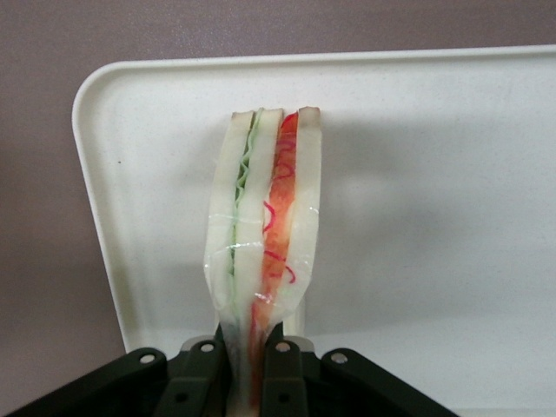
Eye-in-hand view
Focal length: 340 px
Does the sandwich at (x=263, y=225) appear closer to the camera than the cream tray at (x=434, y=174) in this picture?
Yes
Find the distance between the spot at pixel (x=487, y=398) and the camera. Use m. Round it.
Roughly 0.25 metres
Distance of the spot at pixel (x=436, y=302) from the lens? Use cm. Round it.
Roughly 22 centimetres
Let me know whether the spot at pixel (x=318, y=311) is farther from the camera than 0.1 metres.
Yes
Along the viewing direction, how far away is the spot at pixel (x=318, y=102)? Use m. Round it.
Roughly 0.18 metres
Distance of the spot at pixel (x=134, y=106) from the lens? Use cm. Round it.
Roughly 18 centimetres
